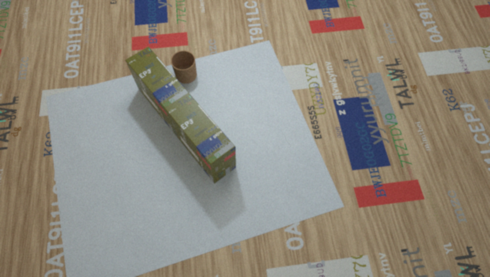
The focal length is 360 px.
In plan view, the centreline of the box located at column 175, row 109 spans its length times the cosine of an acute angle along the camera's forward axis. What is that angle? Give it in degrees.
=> 41 degrees
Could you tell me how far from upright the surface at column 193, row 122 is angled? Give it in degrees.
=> 90 degrees
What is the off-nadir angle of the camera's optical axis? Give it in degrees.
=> 25 degrees
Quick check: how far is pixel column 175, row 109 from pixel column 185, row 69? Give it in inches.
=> 4.4 inches
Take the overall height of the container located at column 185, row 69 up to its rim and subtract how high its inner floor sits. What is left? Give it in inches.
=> 1.5 inches
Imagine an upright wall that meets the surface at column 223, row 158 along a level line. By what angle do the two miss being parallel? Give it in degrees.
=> 1 degree
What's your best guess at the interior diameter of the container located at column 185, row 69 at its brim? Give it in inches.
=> 1.6 inches
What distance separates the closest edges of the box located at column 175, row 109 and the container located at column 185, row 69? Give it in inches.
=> 0.8 inches
